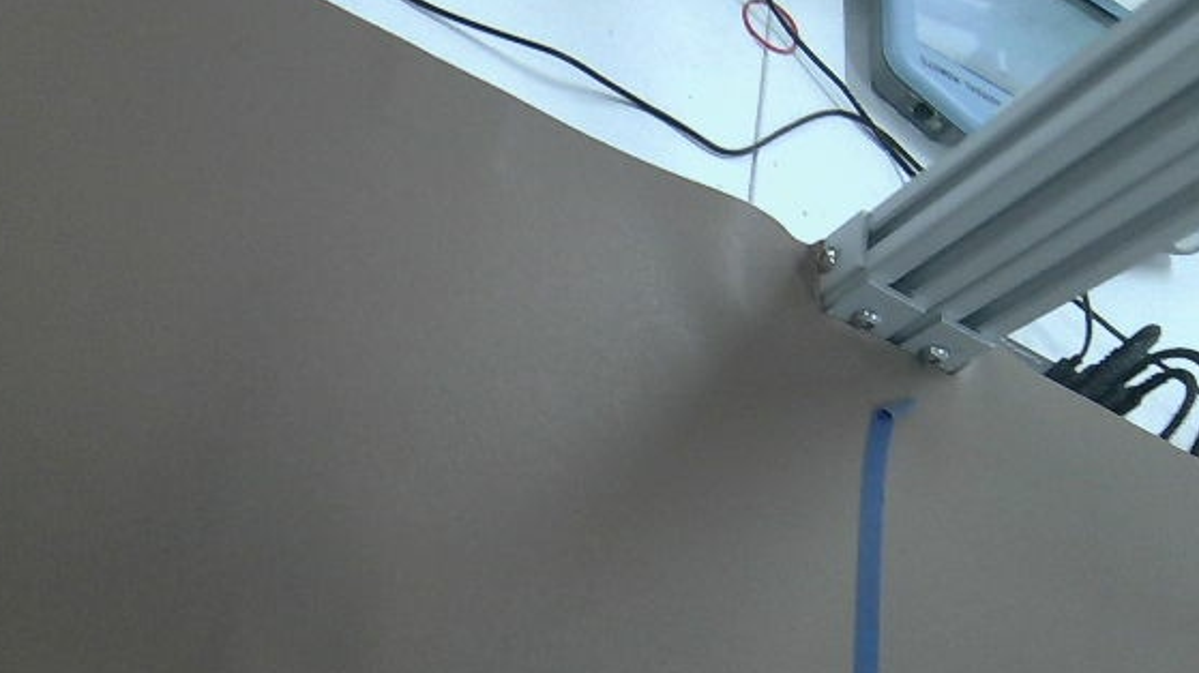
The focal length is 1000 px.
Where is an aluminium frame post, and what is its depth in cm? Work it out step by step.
Location: (1011, 221)
Edges: (998, 116), (1115, 275)
Size in pixels = √((1115 − 998)² + (275 − 116)²) = 197 px
True size ≈ 6.4 cm
Depth = focal length × true size / size in pixels = 1000 × 6.4 / 197 = 32.5 cm
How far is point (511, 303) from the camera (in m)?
0.302
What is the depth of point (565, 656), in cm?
26.5
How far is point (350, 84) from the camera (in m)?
0.307
